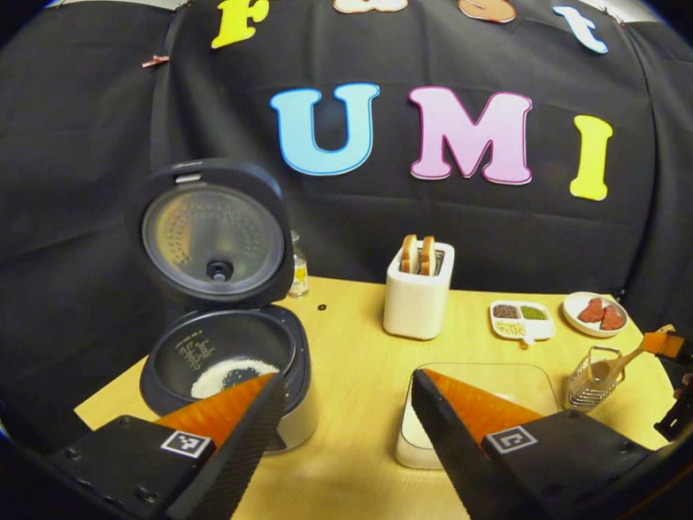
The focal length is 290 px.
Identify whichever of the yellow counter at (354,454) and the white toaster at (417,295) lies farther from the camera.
The white toaster

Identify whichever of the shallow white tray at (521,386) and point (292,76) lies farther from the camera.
Point (292,76)

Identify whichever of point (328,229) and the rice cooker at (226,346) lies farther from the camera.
Point (328,229)

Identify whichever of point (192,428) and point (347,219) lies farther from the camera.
Point (347,219)

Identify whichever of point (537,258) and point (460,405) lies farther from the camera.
Point (537,258)

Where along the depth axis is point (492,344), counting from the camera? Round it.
50 centimetres

